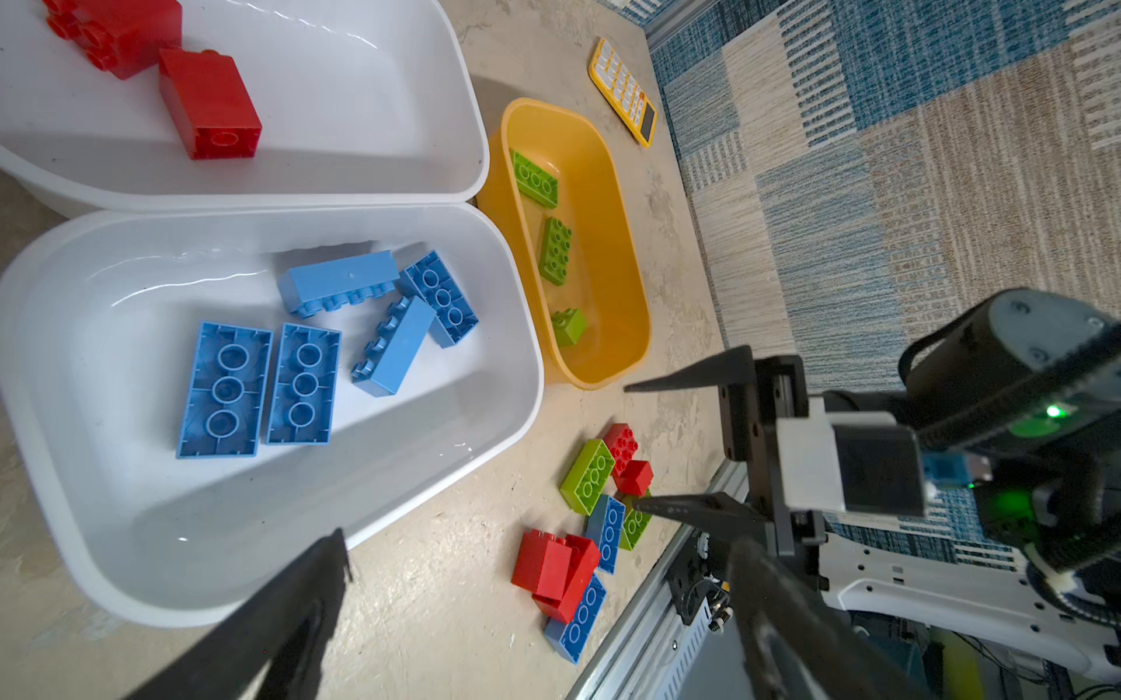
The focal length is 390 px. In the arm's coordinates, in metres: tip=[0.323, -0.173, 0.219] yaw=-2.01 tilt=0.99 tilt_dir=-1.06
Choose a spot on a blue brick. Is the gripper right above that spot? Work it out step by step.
Blue brick: at (231, 351)
Where the gripper would land: (314, 504)
Error right in the picture ≈ -0.053 m
Error up in the picture ≈ 0.076 m
Picture right, in the arm's axes = (cos(yaw), sin(yaw)) = (cos(-2.01), sin(-2.01)) = (-0.425, -0.905)
Picture up, in the arm's axes = (-sin(yaw), cos(yaw)) = (0.905, -0.425)
Move = error right × picture right + error up × picture up = -0.053 × (-0.425, -0.905) + 0.076 × (0.905, -0.425) = (0.091, 0.016) m
New position = tip + move = (0.323, -0.173) + (0.091, 0.016) = (0.414, -0.157) m
Distance to move = √(0.091² + 0.016²) = 0.092 m
Lined up (within 0.02 m)? 0.092 ≥ 0.02, so no
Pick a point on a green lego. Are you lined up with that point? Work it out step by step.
Green lego: at (581, 487)
Where the gripper would land: (314, 504)
Error right in the picture ≈ 0.236 m
Error up in the picture ≈ -0.002 m
Picture right, in the arm's axes = (cos(yaw), sin(yaw)) = (cos(-2.01), sin(-2.01)) = (-0.425, -0.905)
Picture up, in the arm's axes = (-sin(yaw), cos(yaw)) = (0.905, -0.425)
Move = error right × picture right + error up × picture up = 0.236 × (-0.425, -0.905) + (-0.002) × (0.905, -0.425) = (-0.102, -0.213) m
New position = tip + move = (0.323, -0.173) + (-0.102, -0.213) = (0.221, -0.386) m
Distance to move = √((-0.102)² + (-0.213)²) = 0.236 m
Lined up (within 0.02 m)? 0.236 ≥ 0.02, so no
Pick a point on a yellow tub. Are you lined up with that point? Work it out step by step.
Yellow tub: at (546, 132)
Where the gripper would land: (314, 504)
Error right in the picture ≈ 0.155 m
Error up in the picture ≈ 0.317 m
Picture right, in the arm's axes = (cos(yaw), sin(yaw)) = (cos(-2.01), sin(-2.01)) = (-0.425, -0.905)
Picture up, in the arm's axes = (-sin(yaw), cos(yaw)) = (0.905, -0.425)
Move = error right × picture right + error up × picture up = 0.155 × (-0.425, -0.905) + 0.317 × (0.905, -0.425) = (0.221, -0.275) m
New position = tip + move = (0.323, -0.173) + (0.221, -0.275) = (0.544, -0.448) m
Distance to move = √(0.221² + (-0.275)²) = 0.353 m
Lined up (within 0.02 m)? 0.353 ≥ 0.02, so no
